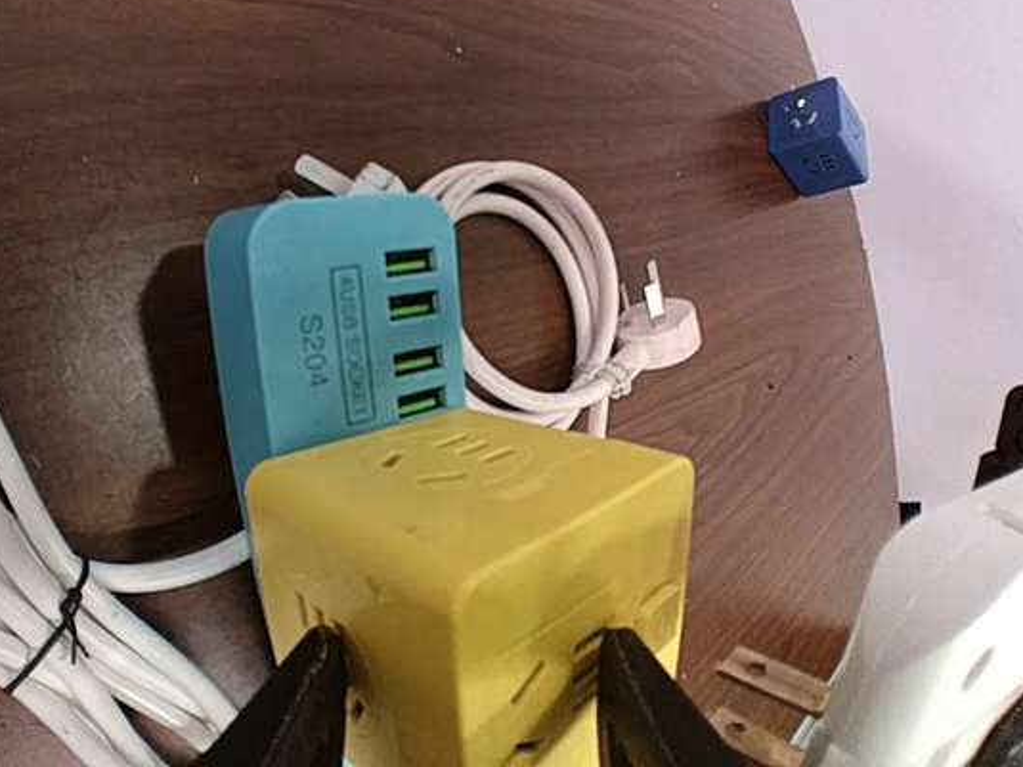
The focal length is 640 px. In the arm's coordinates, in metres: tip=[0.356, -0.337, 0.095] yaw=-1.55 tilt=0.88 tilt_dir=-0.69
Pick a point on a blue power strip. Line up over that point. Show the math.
Blue power strip: at (337, 349)
Where the gripper would land: (470, 661)
Offset right in the image ≈ -0.006 m
Offset up in the image ≈ 0.054 m
Image right, in the arm's axes = (cos(yaw), sin(yaw)) = (cos(-1.55), sin(-1.55)) = (0.021, -1.000)
Image up, in the arm's axes = (-sin(yaw), cos(yaw)) = (1.000, 0.021)
Move = offset right × image right + offset up × image up = -0.006 × (0.021, -1.000) + 0.054 × (1.000, 0.021) = (0.054, 0.007) m
New position = tip + move = (0.356, -0.337) + (0.054, 0.007) = (0.410, -0.330) m
Distance to move = √(0.054² + 0.007²) = 0.054 m
Lined up before the move (within 0.02 m)? 0.054 ≥ 0.02, so no
